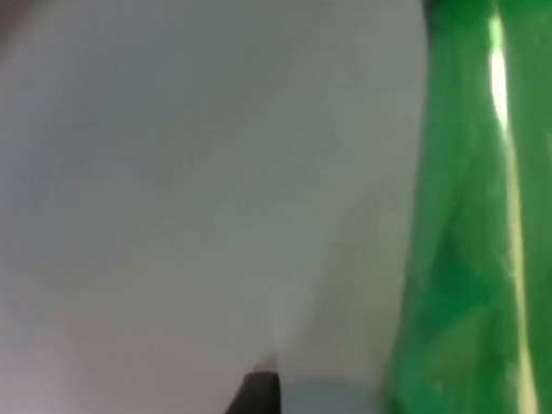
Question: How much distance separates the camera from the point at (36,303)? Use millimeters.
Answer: roughly 109 mm

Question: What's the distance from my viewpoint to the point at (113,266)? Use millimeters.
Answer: roughly 109 mm

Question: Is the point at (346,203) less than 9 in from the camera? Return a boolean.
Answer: true

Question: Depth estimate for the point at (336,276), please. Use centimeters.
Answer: roughly 11.4 cm

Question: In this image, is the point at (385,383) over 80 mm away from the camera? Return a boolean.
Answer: true

